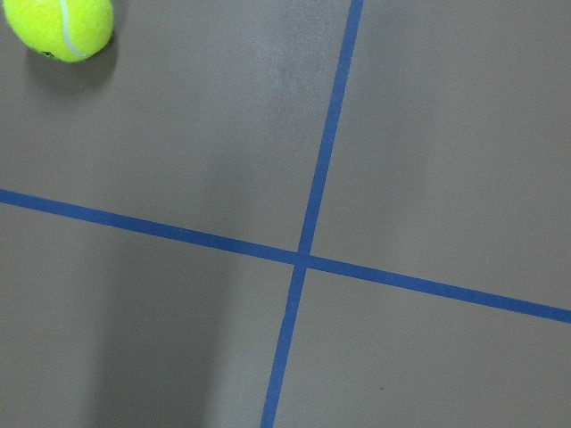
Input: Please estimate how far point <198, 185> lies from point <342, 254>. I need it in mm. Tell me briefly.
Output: Estimated: 126 millimeters.
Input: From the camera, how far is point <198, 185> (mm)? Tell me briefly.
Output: 324 millimeters.
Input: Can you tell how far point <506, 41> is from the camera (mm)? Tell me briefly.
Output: 344 millimeters or so.
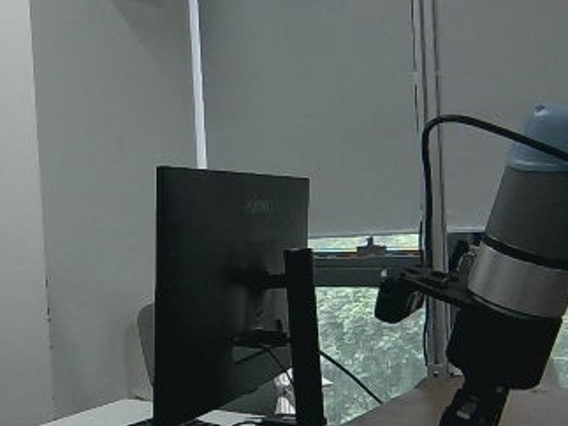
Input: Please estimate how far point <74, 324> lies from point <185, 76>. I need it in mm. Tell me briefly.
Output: Estimated: 1038 millimeters.
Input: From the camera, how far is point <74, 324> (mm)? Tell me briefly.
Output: 2352 millimeters.
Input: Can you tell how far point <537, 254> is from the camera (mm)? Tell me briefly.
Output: 615 millimeters or so.
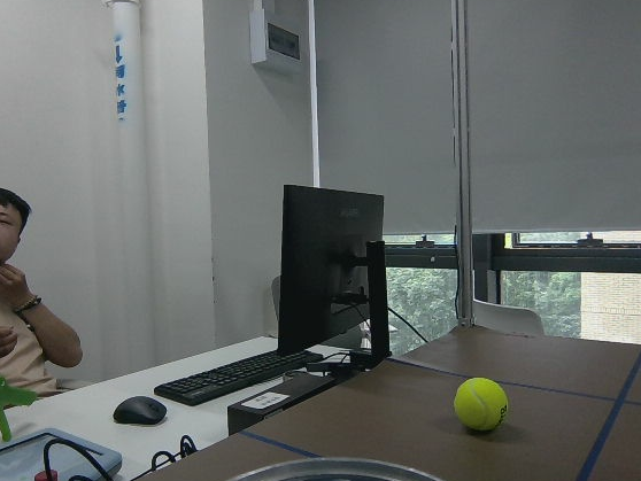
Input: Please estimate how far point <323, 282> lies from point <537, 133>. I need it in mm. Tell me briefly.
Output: Estimated: 1744 millimeters.
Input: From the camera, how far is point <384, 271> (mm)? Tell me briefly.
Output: 1161 millimeters.
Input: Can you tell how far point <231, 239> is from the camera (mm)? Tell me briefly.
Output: 2421 millimeters or so.
